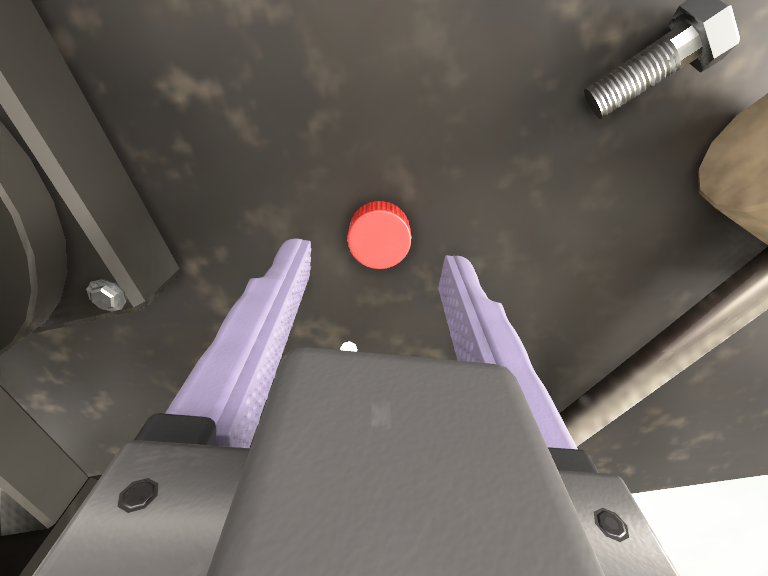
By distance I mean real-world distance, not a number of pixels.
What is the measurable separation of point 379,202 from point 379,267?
34 millimetres

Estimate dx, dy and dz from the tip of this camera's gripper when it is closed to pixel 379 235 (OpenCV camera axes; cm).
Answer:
(0.1, -1.7, 2.9)

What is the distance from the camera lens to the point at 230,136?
189 mm

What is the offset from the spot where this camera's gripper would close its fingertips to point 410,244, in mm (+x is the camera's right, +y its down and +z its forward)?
(17, -13, 32)

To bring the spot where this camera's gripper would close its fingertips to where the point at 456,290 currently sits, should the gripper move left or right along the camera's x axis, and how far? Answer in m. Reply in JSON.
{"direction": "right", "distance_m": 0.030}

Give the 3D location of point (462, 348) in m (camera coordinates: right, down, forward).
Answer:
(0.026, 0.020, 0.126)

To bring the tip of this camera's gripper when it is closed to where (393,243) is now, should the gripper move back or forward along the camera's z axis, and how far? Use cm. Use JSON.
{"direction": "forward", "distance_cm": 3.1}

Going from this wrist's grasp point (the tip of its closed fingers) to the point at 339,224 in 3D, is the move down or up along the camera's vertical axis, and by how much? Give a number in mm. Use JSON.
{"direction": "up", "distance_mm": 25}

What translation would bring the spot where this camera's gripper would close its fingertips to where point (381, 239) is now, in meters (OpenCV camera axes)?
(0.002, -0.015, 0.030)

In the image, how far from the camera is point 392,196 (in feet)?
0.67

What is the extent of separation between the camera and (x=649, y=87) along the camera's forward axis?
0.17 m

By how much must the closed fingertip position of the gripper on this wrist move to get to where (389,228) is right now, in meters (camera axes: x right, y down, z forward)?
(0.006, -0.020, 0.027)

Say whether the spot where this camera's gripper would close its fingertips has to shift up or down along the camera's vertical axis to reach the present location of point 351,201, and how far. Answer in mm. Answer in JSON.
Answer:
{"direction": "up", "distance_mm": 36}

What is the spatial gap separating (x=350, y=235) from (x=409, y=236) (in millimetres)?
30

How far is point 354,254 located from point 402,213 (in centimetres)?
3.3

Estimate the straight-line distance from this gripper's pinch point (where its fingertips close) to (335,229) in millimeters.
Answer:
55

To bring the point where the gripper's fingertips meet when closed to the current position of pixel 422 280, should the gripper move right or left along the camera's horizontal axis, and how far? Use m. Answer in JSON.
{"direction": "right", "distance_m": 0.026}

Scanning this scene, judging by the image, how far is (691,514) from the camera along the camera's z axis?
137.2 cm

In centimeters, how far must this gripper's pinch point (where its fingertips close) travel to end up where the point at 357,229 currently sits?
3.5

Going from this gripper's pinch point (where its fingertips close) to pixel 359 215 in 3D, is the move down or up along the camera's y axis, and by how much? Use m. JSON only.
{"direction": "up", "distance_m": 0.026}
